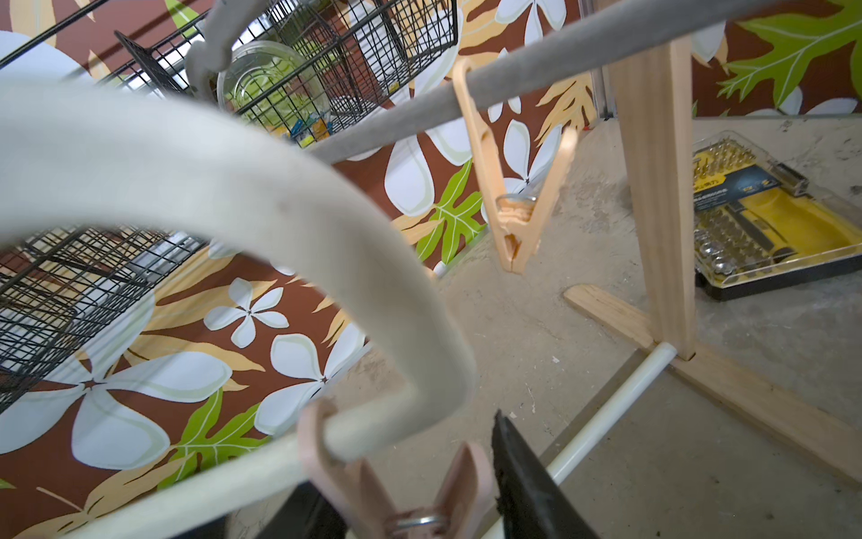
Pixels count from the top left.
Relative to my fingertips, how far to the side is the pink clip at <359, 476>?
That's 15 mm to the left.
